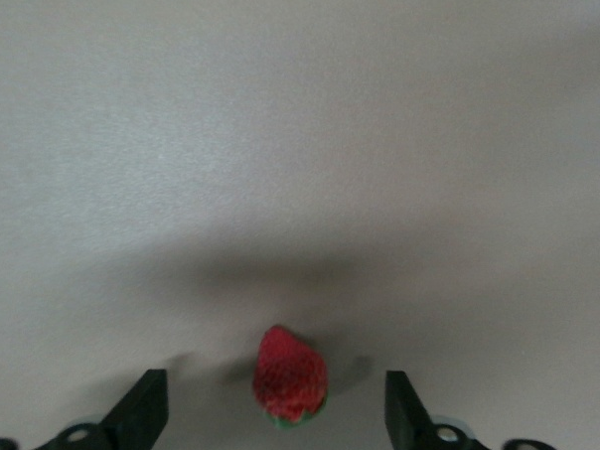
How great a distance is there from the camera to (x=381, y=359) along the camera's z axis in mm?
176

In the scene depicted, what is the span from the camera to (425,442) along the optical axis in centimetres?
10.1

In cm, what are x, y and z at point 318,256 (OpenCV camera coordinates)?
(0.8, 1.4, 16.7)

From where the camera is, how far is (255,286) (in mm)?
163

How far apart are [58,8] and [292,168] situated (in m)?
0.10

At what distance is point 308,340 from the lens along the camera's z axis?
0.554 ft

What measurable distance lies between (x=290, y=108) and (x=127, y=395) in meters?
0.12

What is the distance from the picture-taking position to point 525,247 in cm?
18.6

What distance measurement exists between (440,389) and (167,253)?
0.14m

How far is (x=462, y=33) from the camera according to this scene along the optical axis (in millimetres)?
171

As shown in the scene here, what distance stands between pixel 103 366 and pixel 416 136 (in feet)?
0.54

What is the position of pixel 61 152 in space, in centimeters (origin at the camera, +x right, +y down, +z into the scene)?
(-9.0, -2.7, 14.5)

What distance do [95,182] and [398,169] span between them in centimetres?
12.5

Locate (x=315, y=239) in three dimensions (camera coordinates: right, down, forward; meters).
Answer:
(0.007, 0.006, 0.166)

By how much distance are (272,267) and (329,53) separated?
3.64 inches

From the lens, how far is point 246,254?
6.34 inches

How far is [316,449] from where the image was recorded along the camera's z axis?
174 mm

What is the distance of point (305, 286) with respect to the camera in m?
0.17

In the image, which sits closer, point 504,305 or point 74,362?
point 74,362

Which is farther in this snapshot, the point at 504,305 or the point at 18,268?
the point at 504,305
